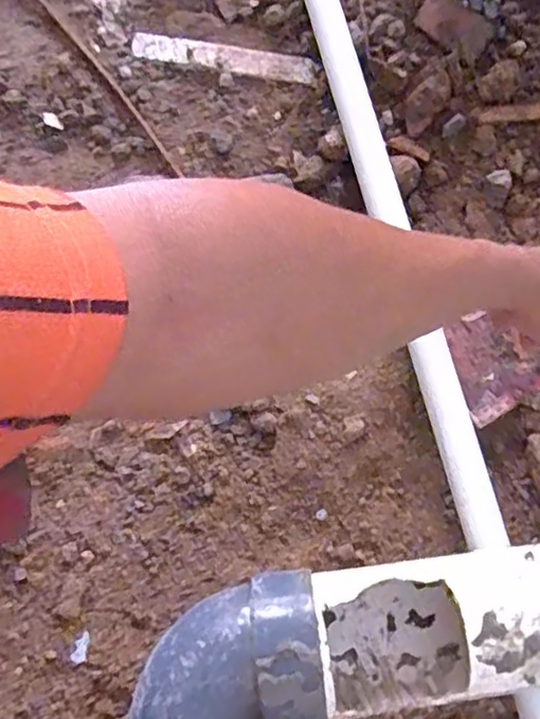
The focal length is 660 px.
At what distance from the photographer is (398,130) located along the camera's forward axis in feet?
1.987

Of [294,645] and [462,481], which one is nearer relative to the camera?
[294,645]

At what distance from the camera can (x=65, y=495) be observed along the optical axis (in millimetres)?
546

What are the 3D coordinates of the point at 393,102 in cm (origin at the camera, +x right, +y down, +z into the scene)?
(11.7, -24.4, 60.8)

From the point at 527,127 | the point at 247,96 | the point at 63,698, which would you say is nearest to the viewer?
the point at 63,698

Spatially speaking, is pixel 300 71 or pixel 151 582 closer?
pixel 151 582

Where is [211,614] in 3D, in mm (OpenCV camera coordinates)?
(-37, 164, 441)

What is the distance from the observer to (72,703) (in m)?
0.517

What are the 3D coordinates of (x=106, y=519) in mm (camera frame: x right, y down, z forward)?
(-130, 126, 542)

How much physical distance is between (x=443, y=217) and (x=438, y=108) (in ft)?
0.355

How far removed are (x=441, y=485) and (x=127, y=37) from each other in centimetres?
51.8

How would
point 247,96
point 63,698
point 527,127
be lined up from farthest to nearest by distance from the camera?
point 247,96, point 527,127, point 63,698

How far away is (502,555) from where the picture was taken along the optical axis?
45.5cm

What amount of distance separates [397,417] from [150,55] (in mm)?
420

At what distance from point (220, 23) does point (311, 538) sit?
49.6 cm

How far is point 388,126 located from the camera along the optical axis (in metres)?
0.610

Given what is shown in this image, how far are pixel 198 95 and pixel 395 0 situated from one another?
208 mm

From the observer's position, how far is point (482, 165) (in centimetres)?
58.3

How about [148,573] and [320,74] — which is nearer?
[148,573]

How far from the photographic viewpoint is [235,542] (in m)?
0.542

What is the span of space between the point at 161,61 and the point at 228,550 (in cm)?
45.8

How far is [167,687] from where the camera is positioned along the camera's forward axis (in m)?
0.422

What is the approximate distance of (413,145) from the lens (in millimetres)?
599
